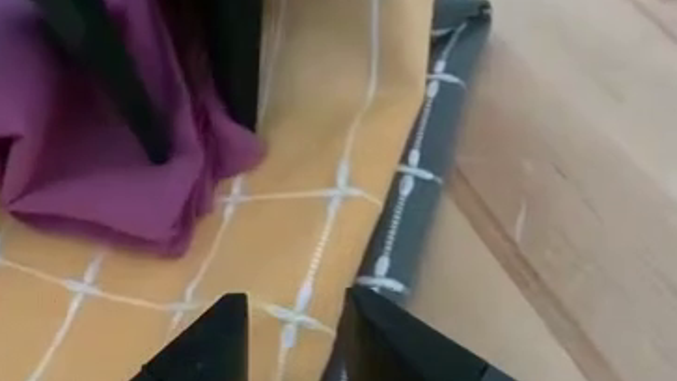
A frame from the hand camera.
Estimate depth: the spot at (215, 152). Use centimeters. I'd say 16.0 cm.
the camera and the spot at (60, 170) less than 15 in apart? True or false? true
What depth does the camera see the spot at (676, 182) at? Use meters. The camera is 0.161 m from the spot at (676, 182).
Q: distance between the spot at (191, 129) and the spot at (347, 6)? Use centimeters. Looks like 5.5 cm.
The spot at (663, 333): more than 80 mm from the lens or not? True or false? true
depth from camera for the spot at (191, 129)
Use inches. 6.1 in, roughly.
